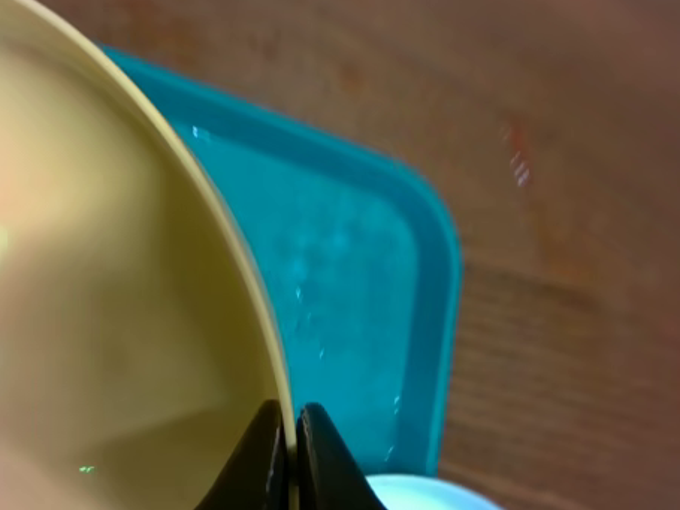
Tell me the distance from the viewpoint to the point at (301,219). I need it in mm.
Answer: About 229 millimetres.
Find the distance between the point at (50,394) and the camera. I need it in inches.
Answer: 4.5 inches from the camera.
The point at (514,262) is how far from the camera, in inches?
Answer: The depth is 11.3 inches.
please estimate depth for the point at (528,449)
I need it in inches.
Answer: Its depth is about 10.6 inches.
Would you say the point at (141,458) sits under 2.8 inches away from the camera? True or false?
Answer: false
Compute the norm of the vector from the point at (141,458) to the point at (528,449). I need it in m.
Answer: Roughly 0.220 metres in a straight line.
